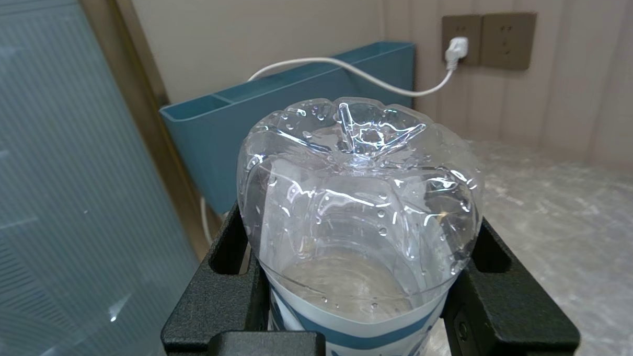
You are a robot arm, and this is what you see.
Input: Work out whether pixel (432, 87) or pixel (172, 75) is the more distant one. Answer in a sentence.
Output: Pixel (432, 87) is more distant.
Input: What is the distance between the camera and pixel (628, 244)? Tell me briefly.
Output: Somewhere near 0.396 m.
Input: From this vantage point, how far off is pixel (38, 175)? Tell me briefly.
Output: About 0.577 m.
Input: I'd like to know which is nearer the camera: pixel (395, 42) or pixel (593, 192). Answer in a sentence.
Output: The closer one is pixel (593, 192).
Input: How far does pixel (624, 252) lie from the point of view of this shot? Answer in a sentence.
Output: That's 0.386 m.
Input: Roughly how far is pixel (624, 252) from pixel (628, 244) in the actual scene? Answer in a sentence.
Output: It comes to 0.018 m.
